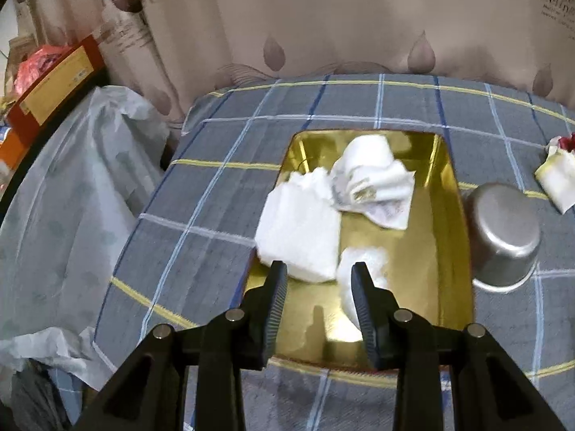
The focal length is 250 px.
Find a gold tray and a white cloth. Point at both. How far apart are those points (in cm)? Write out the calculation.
Gold tray: at (428, 268), depth ≈ 21.1 cm
White cloth: at (298, 228), depth ≈ 19.8 cm
Offset in the image plane ≈ 12.7 cm
Depth offset = 21.1 − 19.8 = 1.3 cm
Total distance = √(offset in the image plane² + depth offset²) = √(12.7² + 1.3²) = 12.8 cm
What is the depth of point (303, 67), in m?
0.444
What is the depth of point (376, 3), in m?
0.302
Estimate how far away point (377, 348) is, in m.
0.067
